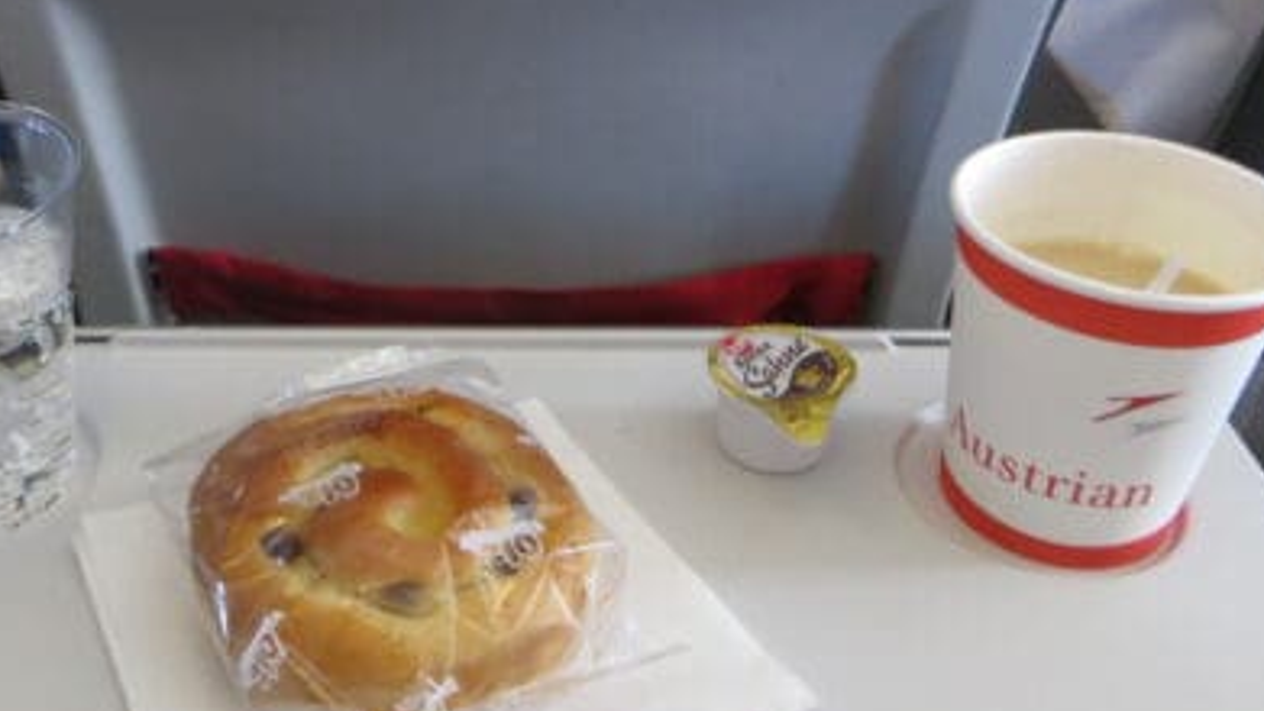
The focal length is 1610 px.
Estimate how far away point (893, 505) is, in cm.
37.0
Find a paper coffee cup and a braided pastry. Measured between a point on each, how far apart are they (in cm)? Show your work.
Paper coffee cup: at (1097, 344), depth ≈ 32.4 cm
Braided pastry: at (392, 557), depth ≈ 31.9 cm
Offset across the image ≈ 14.7 cm
Depth offset = 32.4 − 31.9 = 0.5 cm
Total distance = √(offset across the image² + depth offset²) = √(14.7² + 0.5²) = 14.7 cm
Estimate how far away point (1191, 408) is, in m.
0.330
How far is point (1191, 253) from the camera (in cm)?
35.8
